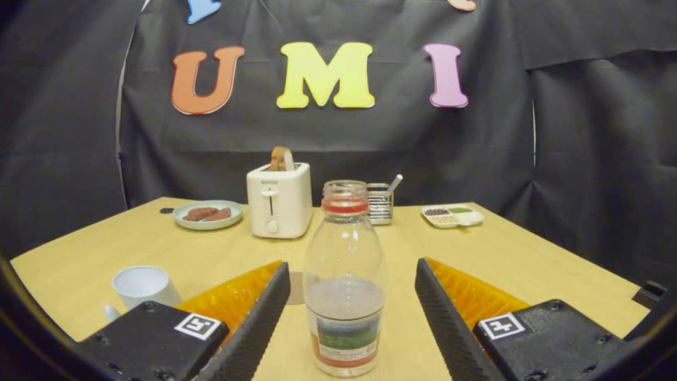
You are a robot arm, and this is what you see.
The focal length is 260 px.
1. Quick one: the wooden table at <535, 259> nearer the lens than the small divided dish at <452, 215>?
yes
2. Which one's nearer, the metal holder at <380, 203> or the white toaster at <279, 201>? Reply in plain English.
Comparing how far the metal holder at <380, 203> and the white toaster at <279, 201> are from the camera, the nearer is the white toaster.
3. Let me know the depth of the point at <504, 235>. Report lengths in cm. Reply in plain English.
The estimated depth of the point at <504, 235> from the camera is 52.4 cm.
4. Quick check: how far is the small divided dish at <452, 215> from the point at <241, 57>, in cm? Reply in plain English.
The direct distance between the small divided dish at <452, 215> and the point at <241, 57> works out to 93.6 cm.
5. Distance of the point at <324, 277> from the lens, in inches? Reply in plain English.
The point at <324, 277> appears at a camera distance of 6.5 in.
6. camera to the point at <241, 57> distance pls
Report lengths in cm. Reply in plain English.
From the viewpoint of this photo, the point at <241, 57> is 79.8 cm away.
